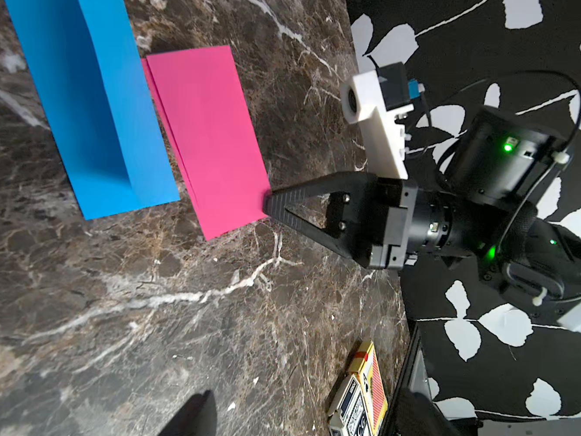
Ignoring left-right and up-down, how far ahead of the fingers along the tool axis is the pink paper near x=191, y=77?
16.1 cm
how far left-right is the pink paper relative to the hand
8.0 cm to the left
What vertical jog, in the gripper's own frame, puts the fingertips in line with the pink paper?
9.0 cm up
